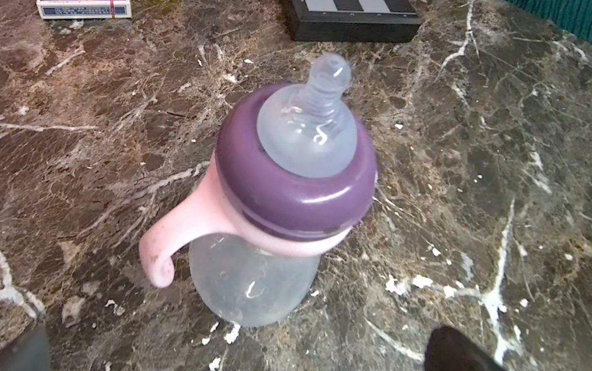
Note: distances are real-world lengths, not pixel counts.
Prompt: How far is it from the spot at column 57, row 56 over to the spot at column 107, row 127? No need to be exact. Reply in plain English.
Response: The real-world distance between the spot at column 57, row 56 and the spot at column 107, row 127 is approximately 0.09 m.

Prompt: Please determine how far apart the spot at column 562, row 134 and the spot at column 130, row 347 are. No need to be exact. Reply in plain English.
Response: Taking depth into account, the spot at column 562, row 134 and the spot at column 130, row 347 are 0.45 m apart.

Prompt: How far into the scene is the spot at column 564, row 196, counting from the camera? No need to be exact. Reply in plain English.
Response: The spot at column 564, row 196 sits 0.40 m from the camera.

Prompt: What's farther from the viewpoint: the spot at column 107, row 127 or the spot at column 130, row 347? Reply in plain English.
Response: Checking the spot at column 107, row 127 against the spot at column 130, row 347, the farther from the camera turns out to be the spot at column 107, row 127.

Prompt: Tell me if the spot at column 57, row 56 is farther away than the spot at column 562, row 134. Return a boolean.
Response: False

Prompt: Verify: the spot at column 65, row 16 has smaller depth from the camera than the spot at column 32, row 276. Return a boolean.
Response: False

